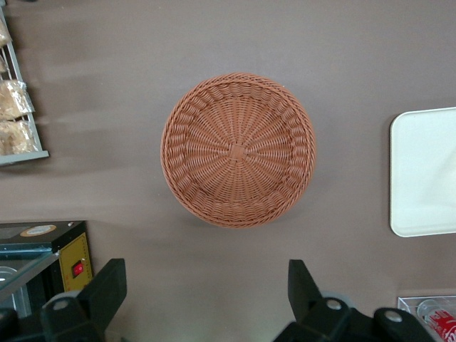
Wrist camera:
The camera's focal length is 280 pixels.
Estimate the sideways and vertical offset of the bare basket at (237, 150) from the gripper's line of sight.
right 0.030m, up 0.034m
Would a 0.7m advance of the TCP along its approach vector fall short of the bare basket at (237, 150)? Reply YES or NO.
NO
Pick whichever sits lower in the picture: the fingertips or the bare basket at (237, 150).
the fingertips
